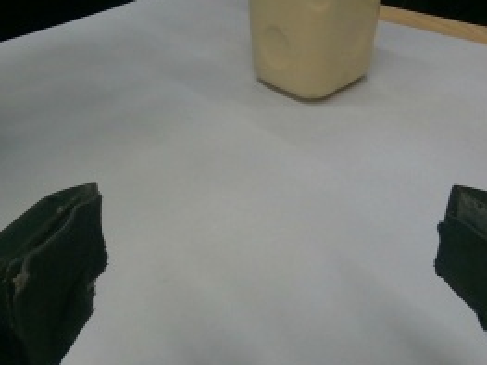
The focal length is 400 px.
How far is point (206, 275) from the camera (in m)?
0.207
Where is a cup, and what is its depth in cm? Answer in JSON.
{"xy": [317, 25], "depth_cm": 28.0}
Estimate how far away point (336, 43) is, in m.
0.294
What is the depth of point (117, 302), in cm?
19.9
